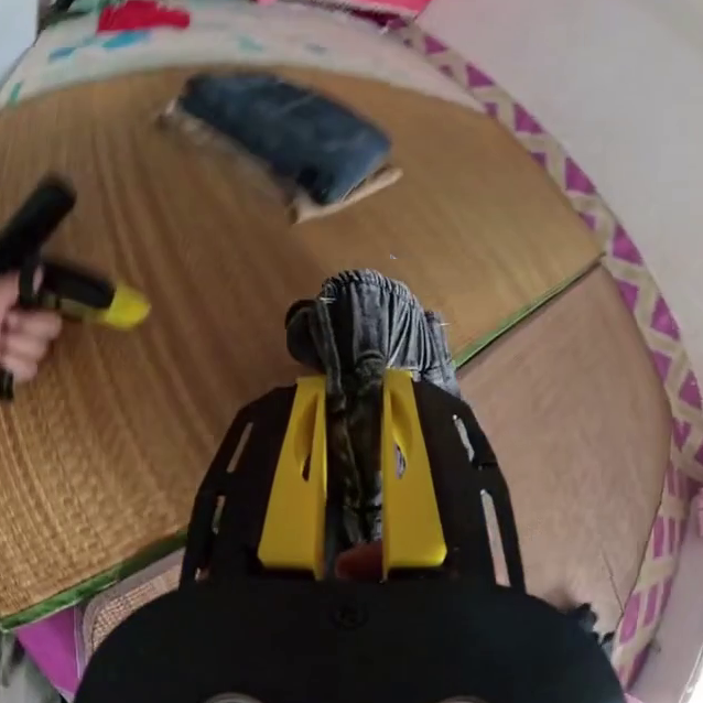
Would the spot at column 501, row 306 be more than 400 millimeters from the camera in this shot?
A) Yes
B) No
A
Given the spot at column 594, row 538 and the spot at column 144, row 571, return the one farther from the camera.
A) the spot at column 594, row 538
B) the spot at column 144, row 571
A
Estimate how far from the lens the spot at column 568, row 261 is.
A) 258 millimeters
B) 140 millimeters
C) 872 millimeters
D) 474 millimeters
C
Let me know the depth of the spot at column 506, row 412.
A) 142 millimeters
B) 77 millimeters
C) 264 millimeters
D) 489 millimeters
D
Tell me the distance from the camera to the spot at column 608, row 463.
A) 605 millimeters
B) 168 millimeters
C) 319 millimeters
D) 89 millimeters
A
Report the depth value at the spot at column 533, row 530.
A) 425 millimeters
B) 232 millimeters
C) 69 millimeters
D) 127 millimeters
A
